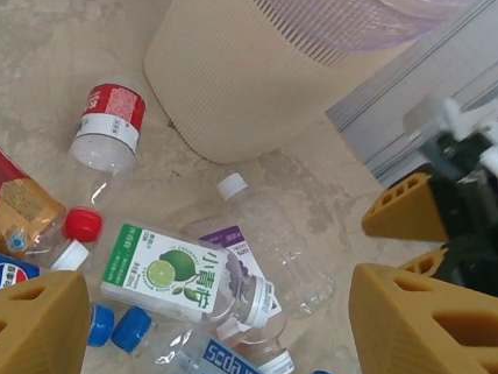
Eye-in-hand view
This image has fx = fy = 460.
the cap near x=135, y=324 offset above or below gripper aim (wrist camera) - Down by 8.9 inches.
the cap near x=135, y=324 L-R distance from jaws - Left by 2.4 inches.
remaining stroke from the jaw tips to the cap near x=135, y=324 - 7.0 inches.
